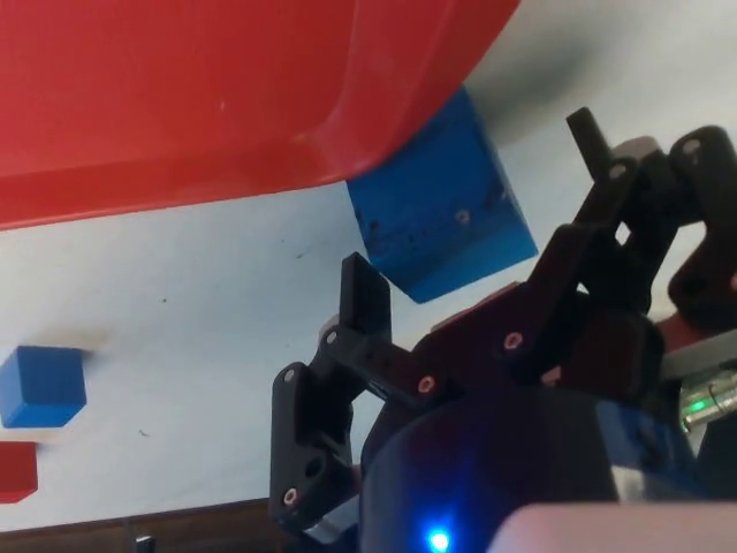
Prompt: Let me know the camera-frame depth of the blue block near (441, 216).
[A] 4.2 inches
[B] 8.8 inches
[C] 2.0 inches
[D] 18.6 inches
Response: B

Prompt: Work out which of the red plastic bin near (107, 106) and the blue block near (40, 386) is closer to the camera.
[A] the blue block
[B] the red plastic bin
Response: B

